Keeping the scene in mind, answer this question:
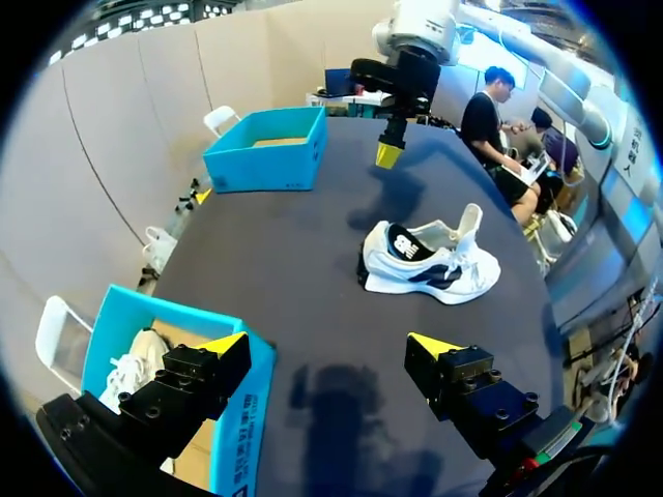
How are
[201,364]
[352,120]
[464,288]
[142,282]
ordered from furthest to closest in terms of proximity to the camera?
1. [142,282]
2. [352,120]
3. [464,288]
4. [201,364]

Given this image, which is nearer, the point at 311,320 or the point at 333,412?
the point at 333,412

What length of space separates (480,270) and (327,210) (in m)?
0.361

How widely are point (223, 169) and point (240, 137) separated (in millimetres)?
247

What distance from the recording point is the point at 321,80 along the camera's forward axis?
6.281 ft

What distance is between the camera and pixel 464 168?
26.07 inches

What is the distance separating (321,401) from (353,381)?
0.190 feet

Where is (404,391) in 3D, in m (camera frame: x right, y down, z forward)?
(0.116, 0.214, 0.275)

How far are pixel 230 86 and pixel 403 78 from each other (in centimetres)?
263.3

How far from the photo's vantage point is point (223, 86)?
1.730 metres

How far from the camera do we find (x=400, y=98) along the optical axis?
222 millimetres

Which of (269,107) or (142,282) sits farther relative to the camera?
(269,107)

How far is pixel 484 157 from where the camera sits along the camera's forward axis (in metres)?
1.090

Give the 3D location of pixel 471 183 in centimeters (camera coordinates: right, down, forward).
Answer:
(48.1, -23.6, 60.0)

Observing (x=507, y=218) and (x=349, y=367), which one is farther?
(x=507, y=218)

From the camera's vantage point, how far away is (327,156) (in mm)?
688

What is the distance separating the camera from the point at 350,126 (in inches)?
34.24

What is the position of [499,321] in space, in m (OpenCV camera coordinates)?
(0.341, 0.136, 0.325)

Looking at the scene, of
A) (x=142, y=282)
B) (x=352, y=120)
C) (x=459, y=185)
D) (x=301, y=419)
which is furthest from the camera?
(x=142, y=282)

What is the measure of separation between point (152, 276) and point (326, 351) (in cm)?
164.8

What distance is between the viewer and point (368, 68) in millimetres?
196

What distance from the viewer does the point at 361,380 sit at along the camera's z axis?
29.3 cm

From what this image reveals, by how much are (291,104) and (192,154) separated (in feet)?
4.434
